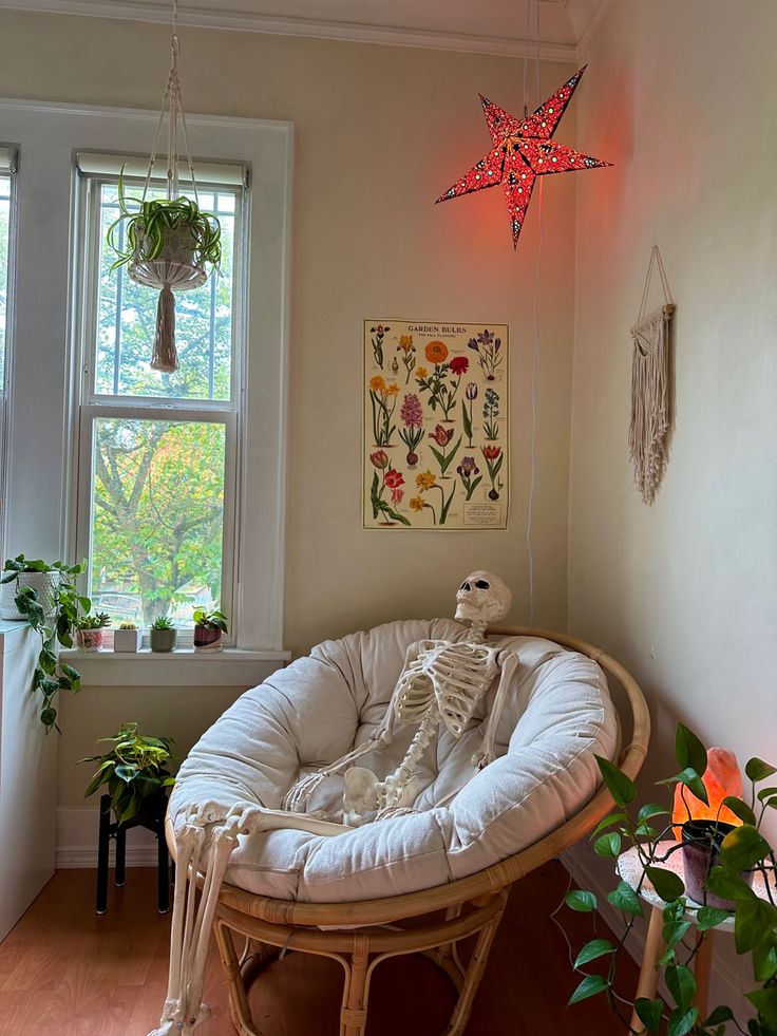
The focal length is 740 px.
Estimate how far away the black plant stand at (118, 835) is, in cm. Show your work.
Endpoints: (161, 792), (161, 914)
Actual size ≈ 37.3 cm
Size in pixels = 914 - 792 = 122 px
Distance from the camera = focal length * actual size / size in pixels = 740 * 37.3 / 122 = 226.2 cm
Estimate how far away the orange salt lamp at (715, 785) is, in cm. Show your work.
Endpoints: (730, 752), (677, 840)
Actual size ≈ 19.5 cm
Size in pixels = sqrt((730 - 677)^2 + (840 - 752)^2) = 103 px
Distance from the camera = focal length * actual size / size in pixels = 740 * 19.5 / 103 = 140.1 cm
